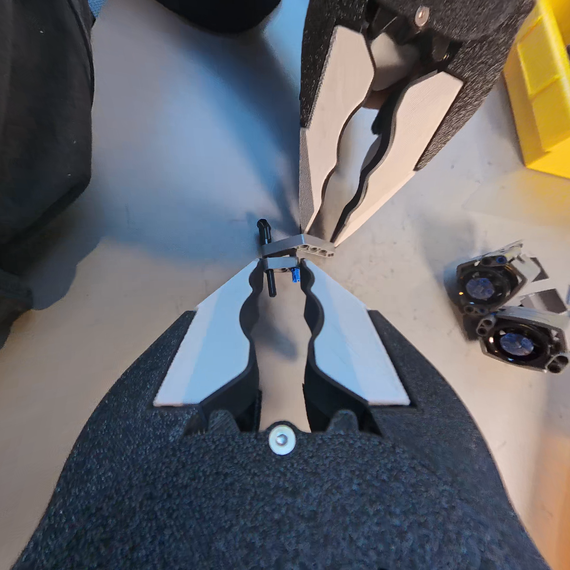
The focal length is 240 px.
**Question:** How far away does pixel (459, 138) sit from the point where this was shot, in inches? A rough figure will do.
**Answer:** About 10 in from the camera.

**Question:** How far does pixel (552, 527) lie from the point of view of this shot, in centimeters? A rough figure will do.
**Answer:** Approximately 17 cm.

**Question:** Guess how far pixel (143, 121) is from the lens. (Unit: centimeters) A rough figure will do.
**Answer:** The camera is 17 cm from pixel (143, 121).

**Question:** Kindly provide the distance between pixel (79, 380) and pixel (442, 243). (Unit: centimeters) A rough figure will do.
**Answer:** Close to 27 cm.

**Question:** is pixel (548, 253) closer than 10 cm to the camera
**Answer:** no

